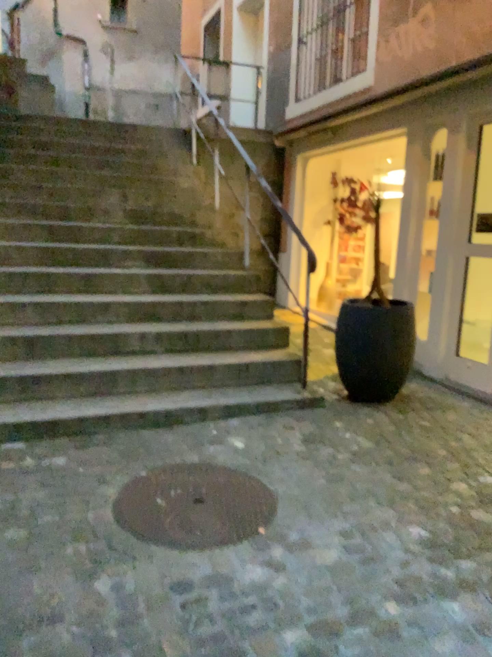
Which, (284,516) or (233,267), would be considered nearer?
(284,516)

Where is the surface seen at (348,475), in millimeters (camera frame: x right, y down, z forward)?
(523, 775, 2785)

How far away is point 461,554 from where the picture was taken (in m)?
2.13

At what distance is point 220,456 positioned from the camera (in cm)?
294

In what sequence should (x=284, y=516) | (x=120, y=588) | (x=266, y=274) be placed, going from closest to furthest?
(x=120, y=588), (x=284, y=516), (x=266, y=274)

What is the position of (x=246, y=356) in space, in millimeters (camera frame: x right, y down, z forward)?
(7, 245, 3814)

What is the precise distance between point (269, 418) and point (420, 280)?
5.99 feet

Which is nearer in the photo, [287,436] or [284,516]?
[284,516]

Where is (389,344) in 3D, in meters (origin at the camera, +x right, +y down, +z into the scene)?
(0.95, 0.15, 3.61)

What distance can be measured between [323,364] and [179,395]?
1439 millimetres

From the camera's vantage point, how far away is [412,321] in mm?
3773

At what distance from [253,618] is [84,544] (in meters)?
0.75

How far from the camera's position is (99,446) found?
2.98 metres

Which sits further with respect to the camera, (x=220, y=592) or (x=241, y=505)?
(x=241, y=505)

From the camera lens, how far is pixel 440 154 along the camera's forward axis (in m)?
4.27

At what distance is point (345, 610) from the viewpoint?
1.82 meters

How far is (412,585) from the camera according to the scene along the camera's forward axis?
1.95 meters

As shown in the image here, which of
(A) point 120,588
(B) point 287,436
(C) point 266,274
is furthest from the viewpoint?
(C) point 266,274

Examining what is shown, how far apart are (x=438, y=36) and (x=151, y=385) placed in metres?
3.37

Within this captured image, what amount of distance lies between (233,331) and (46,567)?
239 centimetres

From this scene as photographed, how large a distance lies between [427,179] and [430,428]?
2.09 metres

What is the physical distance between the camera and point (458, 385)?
4168 millimetres

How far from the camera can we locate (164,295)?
422 cm
